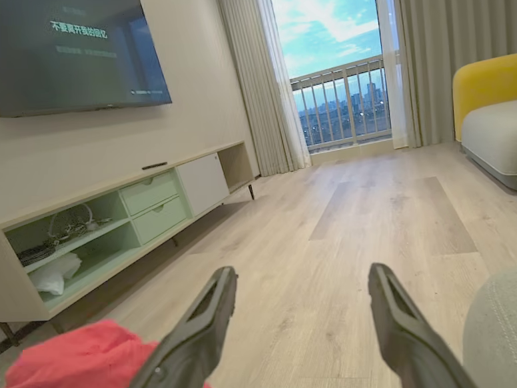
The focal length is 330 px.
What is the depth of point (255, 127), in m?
3.789
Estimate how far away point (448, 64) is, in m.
3.246
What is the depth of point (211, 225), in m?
2.367
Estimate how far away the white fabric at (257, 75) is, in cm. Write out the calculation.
Physical span ≈ 53.6 cm
Opposite edges: (239, 80), (286, 68)
Apparent span = √((286 - 239)² + (80 - 68)²) = 49 px
Distance = focal length × physical span / apparent span = 330 × 53.6 / 49 = 361.0 cm
